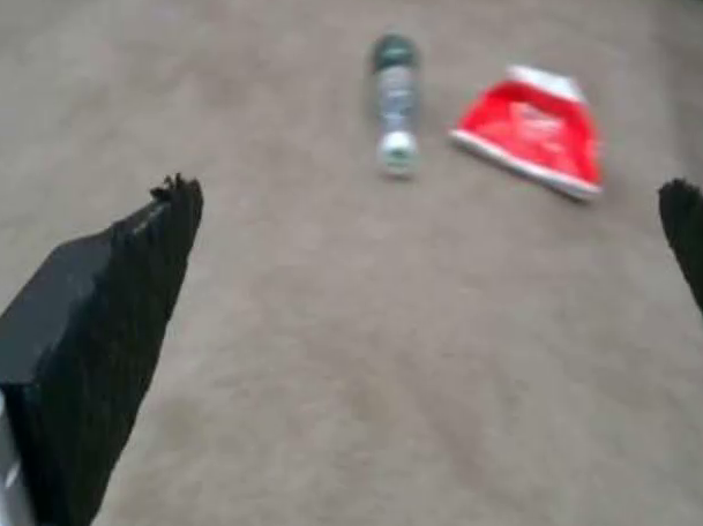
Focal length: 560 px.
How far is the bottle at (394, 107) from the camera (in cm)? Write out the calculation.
Actual span ≈ 14.3 cm
Edges: (394, 34), (394, 175)
Span in the image = 175 - 34 = 141 px
Distance from the camera = focal length × actual span / span in the image = 560 × 14.3 / 141 = 56.8 cm
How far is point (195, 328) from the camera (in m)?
0.418
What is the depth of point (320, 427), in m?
0.379
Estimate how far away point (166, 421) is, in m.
0.364
